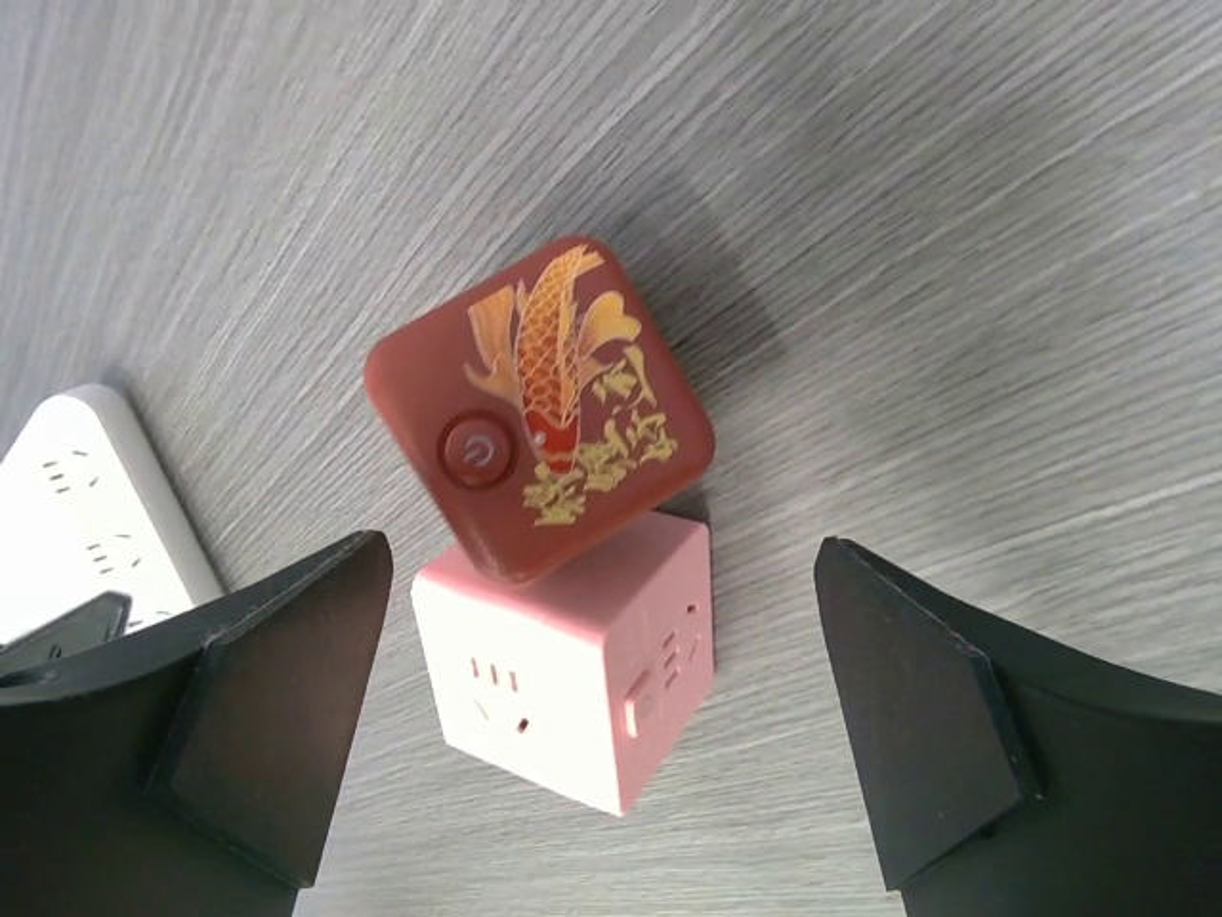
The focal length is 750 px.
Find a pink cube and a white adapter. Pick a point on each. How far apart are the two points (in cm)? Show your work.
Pink cube: at (569, 677), depth: about 17.4 cm
White adapter: at (96, 524), depth: about 33.8 cm
Gap in the image plane: about 22.7 cm
Depth gap = 33.8 - 17.4 = 16.4 cm
Total distance = sqrt(gap in the image plane^2 + depth gap^2) = sqrt(22.7^2 + 16.4^2) = 28.0 cm
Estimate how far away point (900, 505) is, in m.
0.180
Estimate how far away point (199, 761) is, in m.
0.082
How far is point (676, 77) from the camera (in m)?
0.167
